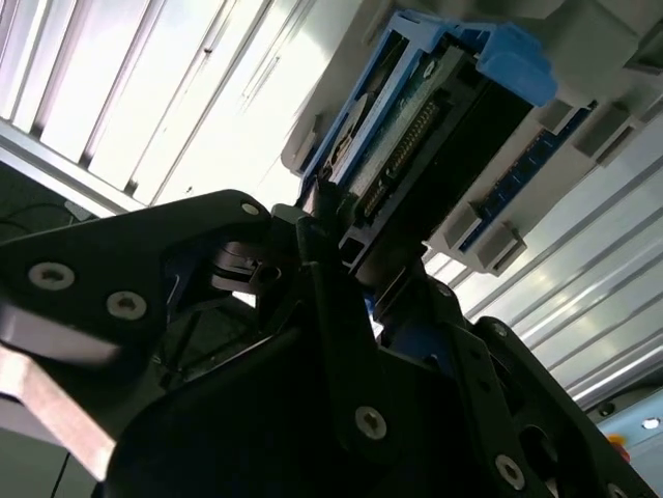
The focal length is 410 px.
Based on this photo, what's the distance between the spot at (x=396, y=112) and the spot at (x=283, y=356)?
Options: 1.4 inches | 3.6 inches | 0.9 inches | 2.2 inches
3.6 inches
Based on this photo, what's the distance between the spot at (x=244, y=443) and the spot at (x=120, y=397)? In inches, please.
0.8 inches
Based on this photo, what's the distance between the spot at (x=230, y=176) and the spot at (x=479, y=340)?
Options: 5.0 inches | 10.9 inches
10.9 inches
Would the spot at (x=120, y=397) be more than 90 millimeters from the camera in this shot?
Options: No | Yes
No
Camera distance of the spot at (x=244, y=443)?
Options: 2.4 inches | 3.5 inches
2.4 inches
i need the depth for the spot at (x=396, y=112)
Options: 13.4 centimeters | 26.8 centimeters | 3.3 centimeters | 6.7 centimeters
13.4 centimeters
